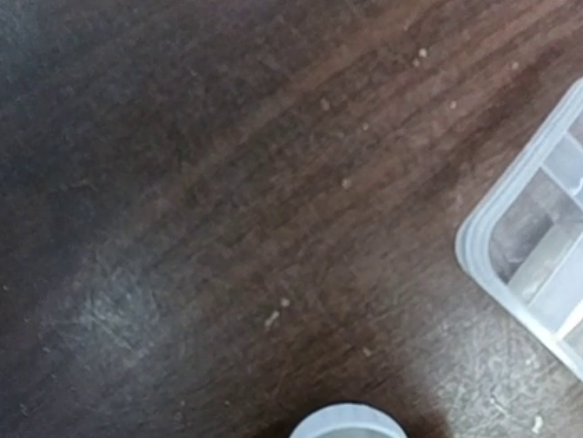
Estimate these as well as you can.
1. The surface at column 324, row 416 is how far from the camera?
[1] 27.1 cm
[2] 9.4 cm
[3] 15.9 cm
[2] 9.4 cm
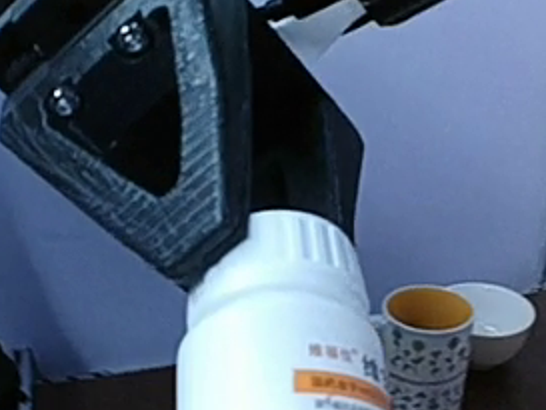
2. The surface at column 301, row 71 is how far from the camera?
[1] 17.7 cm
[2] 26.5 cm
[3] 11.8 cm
[1] 17.7 cm
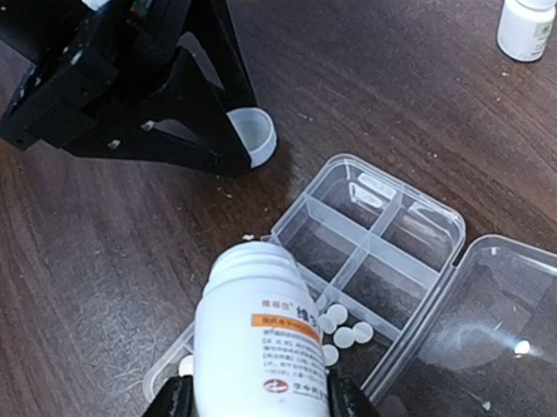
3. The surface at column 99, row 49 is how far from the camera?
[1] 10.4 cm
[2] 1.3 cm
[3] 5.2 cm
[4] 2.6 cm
[1] 10.4 cm
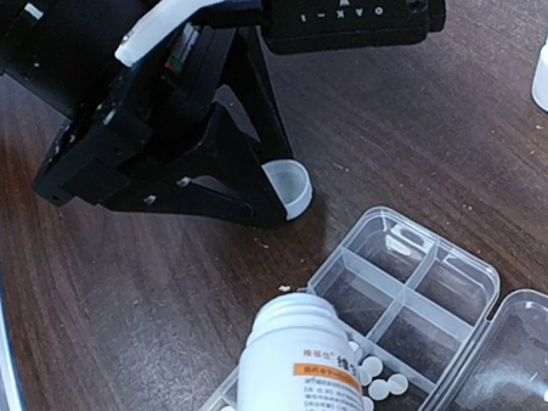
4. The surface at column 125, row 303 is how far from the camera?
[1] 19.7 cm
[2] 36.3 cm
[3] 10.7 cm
[1] 19.7 cm
